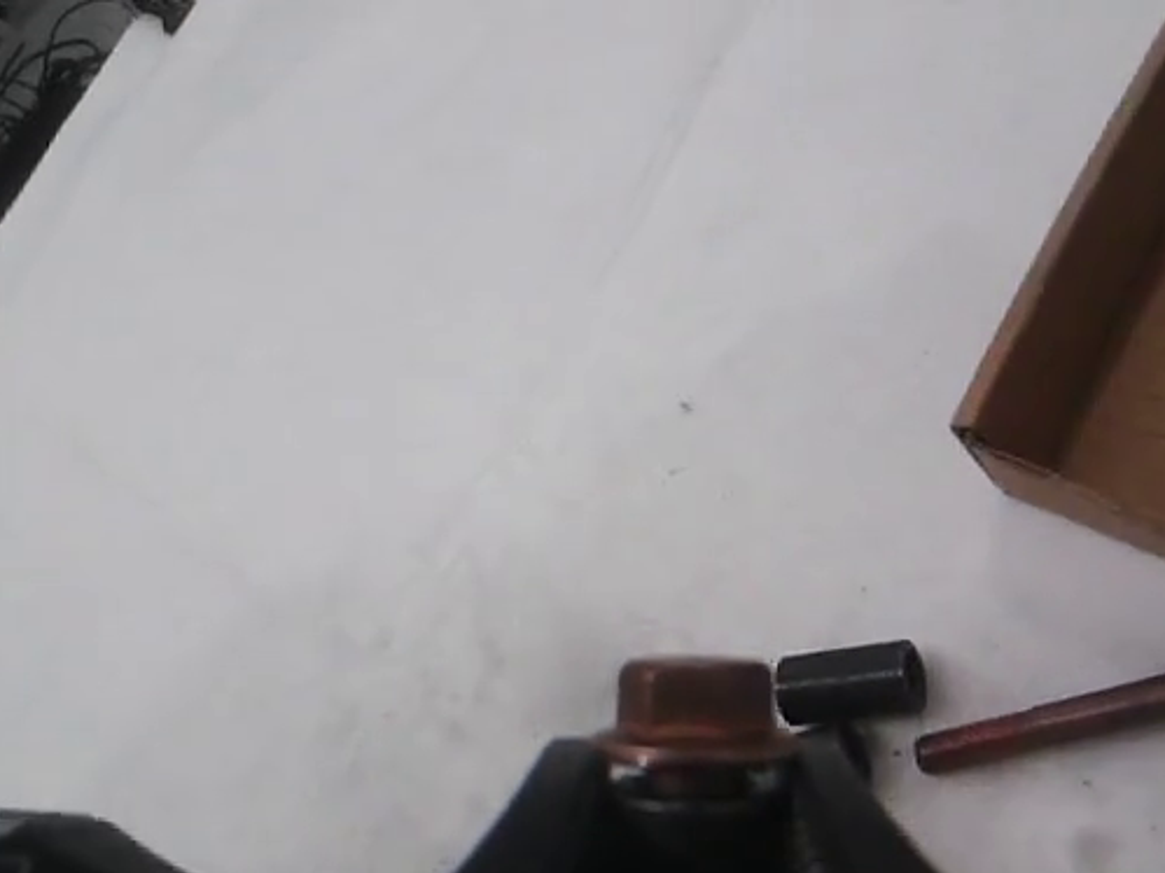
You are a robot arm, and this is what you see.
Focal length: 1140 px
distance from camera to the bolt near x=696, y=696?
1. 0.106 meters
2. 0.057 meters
1. 0.106 meters
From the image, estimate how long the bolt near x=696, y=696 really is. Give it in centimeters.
1.5 centimeters
